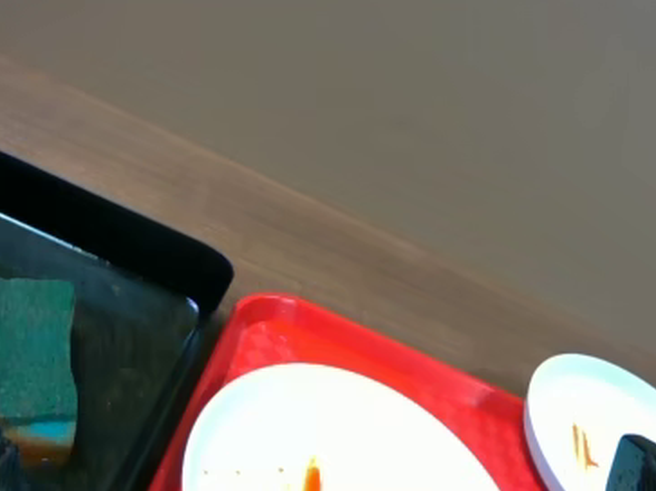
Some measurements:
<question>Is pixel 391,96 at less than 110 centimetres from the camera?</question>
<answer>yes</answer>
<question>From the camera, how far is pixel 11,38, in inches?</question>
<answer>Depth: 23.2 inches.</answer>
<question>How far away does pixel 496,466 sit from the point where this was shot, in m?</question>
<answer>The camera is 0.384 metres from pixel 496,466.</answer>
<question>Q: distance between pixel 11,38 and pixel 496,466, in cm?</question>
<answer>59.4 centimetres or so.</answer>
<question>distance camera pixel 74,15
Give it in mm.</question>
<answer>Roughly 572 millimetres from the viewpoint.</answer>
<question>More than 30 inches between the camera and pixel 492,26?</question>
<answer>no</answer>
